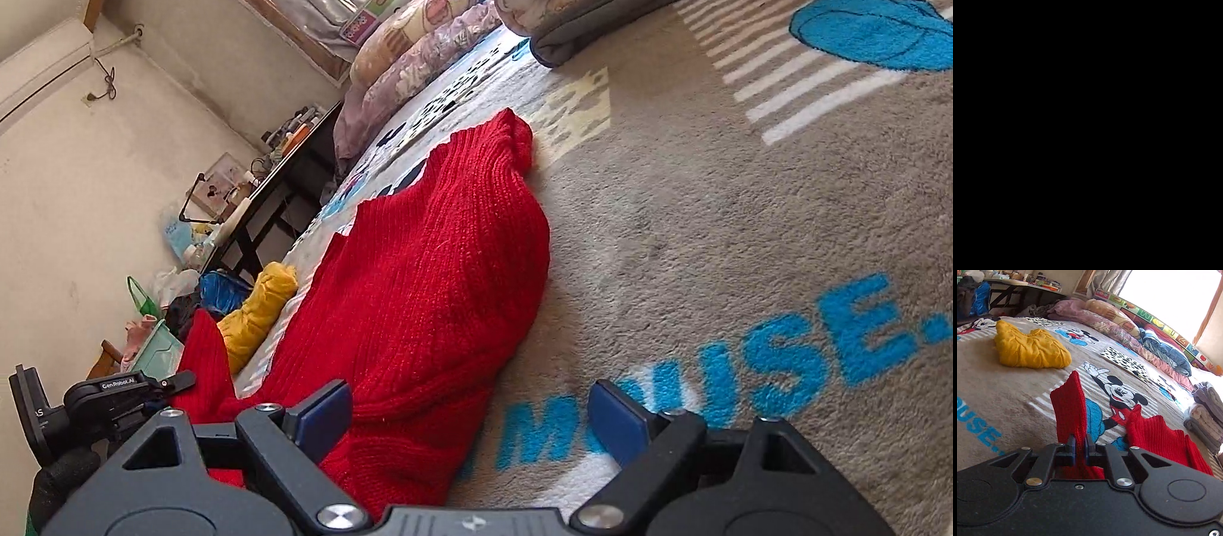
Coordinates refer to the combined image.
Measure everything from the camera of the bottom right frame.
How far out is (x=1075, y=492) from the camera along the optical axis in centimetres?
5.5

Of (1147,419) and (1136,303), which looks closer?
(1147,419)

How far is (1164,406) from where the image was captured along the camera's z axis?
0.534 meters

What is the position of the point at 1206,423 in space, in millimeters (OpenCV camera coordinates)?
(468, 83, 477)

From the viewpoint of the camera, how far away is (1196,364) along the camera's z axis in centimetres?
144.7

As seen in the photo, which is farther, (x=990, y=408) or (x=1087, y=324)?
(x=1087, y=324)

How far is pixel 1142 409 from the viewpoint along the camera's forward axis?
42.9cm

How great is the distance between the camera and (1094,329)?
1170 millimetres

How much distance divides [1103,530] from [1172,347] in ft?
4.750

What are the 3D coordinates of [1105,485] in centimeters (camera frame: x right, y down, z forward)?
(0.7, 3.6, 6.0)

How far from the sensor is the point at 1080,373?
429 millimetres

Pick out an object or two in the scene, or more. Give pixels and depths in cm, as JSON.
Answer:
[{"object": "bed blanket", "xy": [986, 392], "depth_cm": 22.0}, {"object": "yellow sweater", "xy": [1030, 350], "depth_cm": 31.8}]

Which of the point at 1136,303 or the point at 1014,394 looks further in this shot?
the point at 1136,303

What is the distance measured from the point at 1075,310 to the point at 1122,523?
1410 mm

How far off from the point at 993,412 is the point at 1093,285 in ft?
5.598

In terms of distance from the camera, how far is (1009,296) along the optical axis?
1.342m

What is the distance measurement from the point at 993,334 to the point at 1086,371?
34.2 cm

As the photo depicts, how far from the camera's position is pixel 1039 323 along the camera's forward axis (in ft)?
2.272
